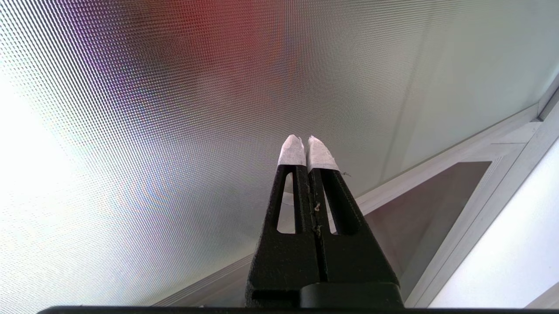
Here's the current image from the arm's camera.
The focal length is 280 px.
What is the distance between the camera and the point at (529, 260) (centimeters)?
Roughly 44.4 centimeters.

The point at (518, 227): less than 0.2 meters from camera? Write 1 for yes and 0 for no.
0

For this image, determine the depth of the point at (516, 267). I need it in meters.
The point at (516, 267) sits about 0.469 meters away.

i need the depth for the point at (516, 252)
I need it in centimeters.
Close to 46.8 centimeters.

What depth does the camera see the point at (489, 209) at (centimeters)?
49.0 centimeters, roughly.

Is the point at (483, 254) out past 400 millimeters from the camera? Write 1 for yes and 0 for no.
1

